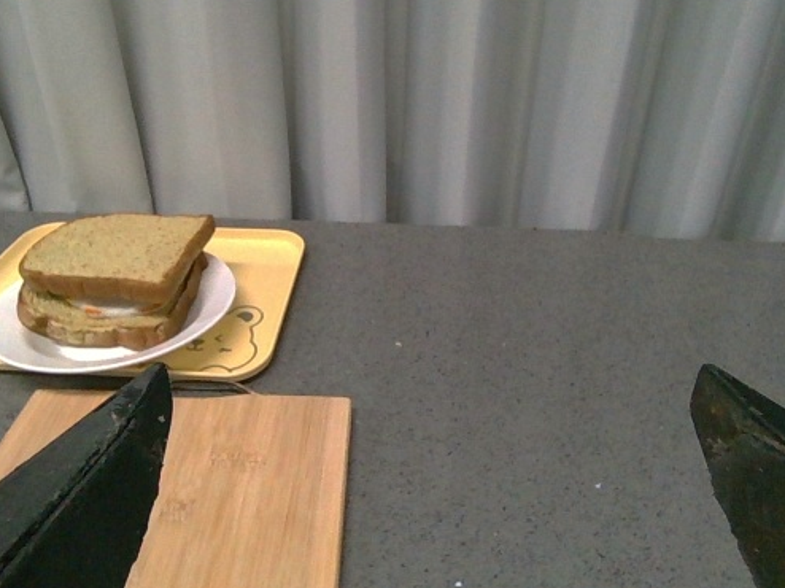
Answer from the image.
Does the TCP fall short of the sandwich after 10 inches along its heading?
Yes.
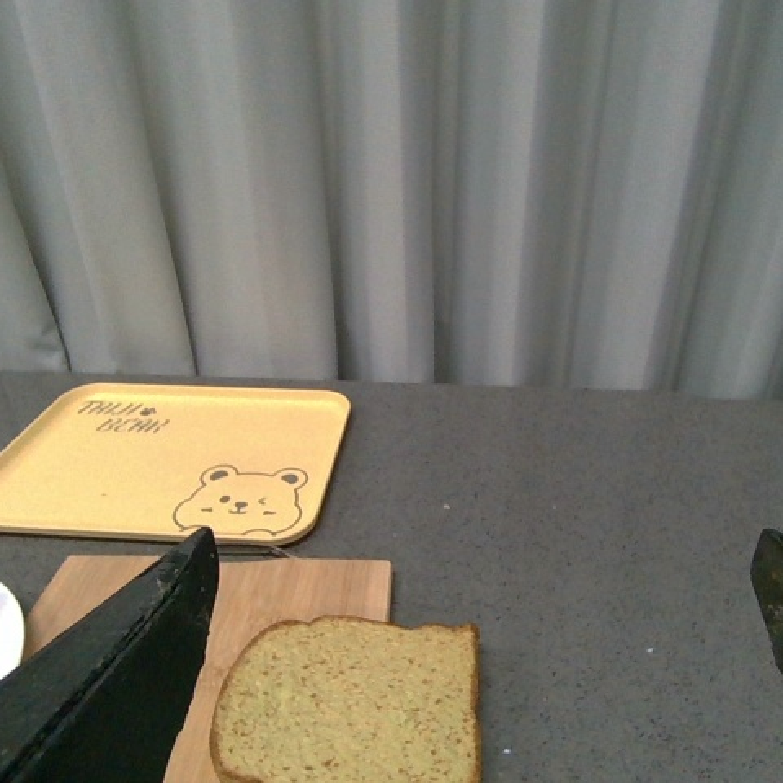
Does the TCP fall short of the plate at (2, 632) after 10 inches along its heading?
No.
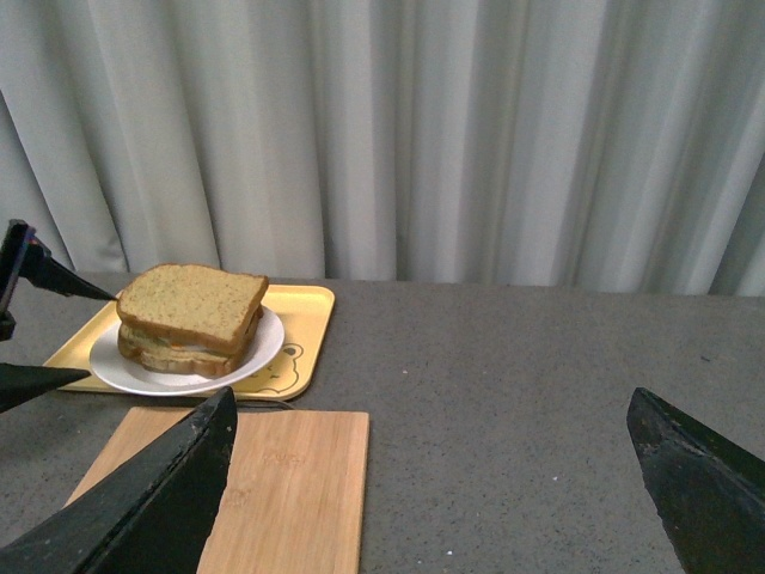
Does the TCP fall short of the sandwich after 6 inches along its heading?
Yes.
